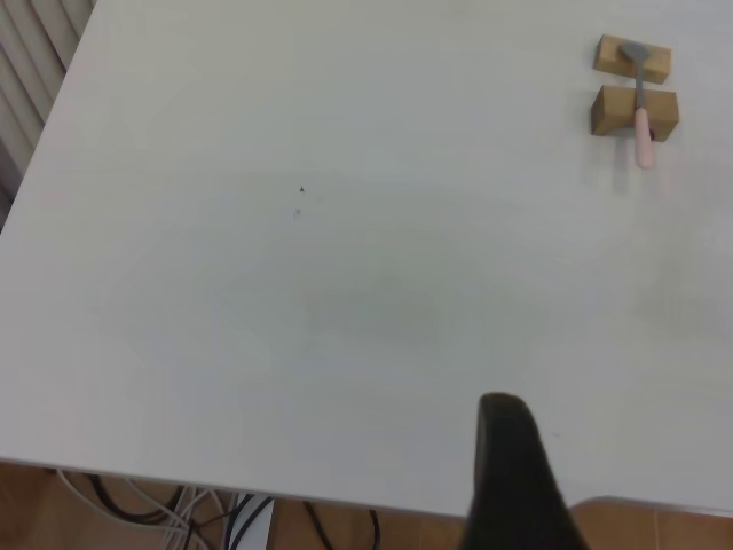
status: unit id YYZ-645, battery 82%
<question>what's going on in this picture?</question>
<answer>a mostly bare white table seen from above, with a pink-handled spoon resting across two brown blocks near a corner and a dark, blurry shape poking in from the bottom edge.</answer>
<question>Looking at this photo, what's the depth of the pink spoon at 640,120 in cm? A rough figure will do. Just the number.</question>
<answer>55</answer>
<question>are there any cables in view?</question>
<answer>yes, down by the floor</answer>
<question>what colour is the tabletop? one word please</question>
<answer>white</answer>
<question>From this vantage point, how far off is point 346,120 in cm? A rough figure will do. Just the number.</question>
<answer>59</answer>
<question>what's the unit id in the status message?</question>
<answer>the unit id is YYZ-645.</answer>
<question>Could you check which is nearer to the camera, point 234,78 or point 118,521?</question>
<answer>point 234,78</answer>
